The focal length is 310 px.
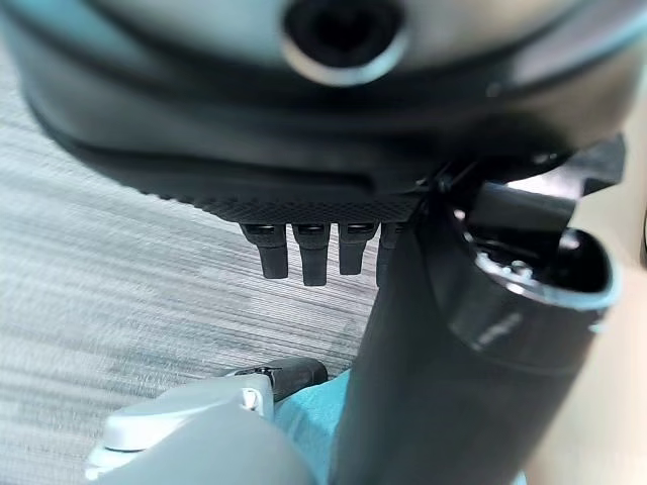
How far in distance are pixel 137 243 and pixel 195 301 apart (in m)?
0.136

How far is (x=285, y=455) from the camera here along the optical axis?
0.388 ft

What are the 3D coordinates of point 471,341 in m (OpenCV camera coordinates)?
(0.027, 0.018, 0.063)

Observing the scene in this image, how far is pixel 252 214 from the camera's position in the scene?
0.084 m

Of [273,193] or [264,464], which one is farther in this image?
[264,464]

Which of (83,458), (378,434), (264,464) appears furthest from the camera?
(83,458)

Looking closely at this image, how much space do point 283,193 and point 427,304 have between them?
40mm

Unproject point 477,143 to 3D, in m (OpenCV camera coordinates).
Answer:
(0.026, -0.021, 0.057)

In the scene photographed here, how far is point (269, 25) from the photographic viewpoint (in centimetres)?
4.1

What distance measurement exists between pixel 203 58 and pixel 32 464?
0.681 meters

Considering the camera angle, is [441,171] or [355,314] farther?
[355,314]

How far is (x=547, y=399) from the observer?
68 millimetres

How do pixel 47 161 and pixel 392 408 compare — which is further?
pixel 47 161

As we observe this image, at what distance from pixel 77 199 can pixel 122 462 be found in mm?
549

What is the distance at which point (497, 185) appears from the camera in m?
0.059

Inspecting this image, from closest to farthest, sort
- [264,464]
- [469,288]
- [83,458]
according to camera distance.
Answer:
1. [469,288]
2. [264,464]
3. [83,458]

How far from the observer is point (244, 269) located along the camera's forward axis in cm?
54.8

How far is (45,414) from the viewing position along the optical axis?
0.455 meters

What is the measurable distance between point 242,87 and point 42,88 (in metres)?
0.033

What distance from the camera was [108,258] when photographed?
50.1 centimetres

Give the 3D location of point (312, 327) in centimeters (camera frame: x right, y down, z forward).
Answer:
(-4.7, 13.5, 56.4)

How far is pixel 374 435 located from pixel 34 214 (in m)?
0.648

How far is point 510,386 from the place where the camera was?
0.065 m
